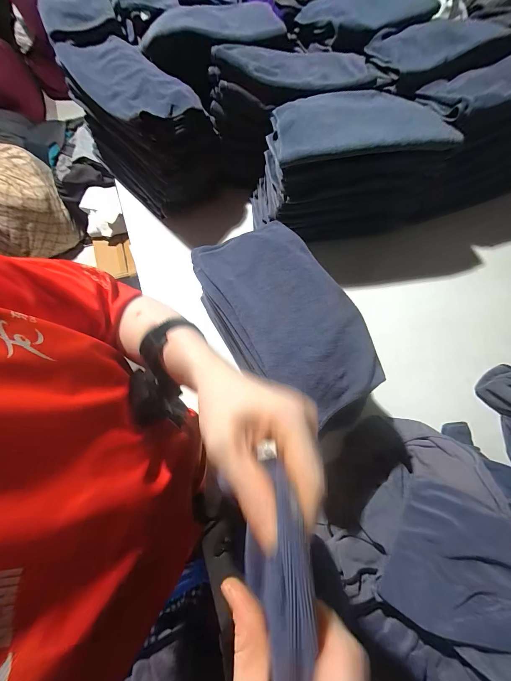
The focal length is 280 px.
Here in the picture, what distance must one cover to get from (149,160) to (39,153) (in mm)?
1390

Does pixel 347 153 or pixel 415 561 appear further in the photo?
pixel 347 153

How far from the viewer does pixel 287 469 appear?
14.4cm

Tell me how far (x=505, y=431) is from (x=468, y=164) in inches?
22.79

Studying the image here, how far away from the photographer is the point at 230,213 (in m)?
0.789

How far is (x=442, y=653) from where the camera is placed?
40.7cm

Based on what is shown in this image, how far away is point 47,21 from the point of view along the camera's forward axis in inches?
25.32

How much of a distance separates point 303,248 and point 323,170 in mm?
200

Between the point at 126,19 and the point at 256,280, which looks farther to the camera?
the point at 126,19

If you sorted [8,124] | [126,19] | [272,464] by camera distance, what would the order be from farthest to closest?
[8,124] > [126,19] > [272,464]

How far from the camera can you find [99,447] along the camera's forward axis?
226 millimetres

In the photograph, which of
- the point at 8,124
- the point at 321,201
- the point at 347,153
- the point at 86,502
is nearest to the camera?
the point at 86,502

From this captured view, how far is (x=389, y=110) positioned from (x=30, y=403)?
2.482ft

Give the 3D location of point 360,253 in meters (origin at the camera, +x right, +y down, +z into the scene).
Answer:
(0.281, -0.235, 0.744)

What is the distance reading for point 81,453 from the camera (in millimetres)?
212

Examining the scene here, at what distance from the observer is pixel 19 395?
0.191 meters

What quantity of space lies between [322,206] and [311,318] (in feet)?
1.145

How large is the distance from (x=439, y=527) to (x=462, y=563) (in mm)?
50

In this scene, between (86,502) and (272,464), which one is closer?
(272,464)

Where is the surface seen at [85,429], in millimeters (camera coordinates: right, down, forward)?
(-136, 71, 220)

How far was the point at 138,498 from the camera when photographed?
0.239 m

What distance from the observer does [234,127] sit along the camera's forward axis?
67.0 centimetres

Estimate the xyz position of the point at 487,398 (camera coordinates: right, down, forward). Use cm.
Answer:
(48.0, 11.9, 57.4)
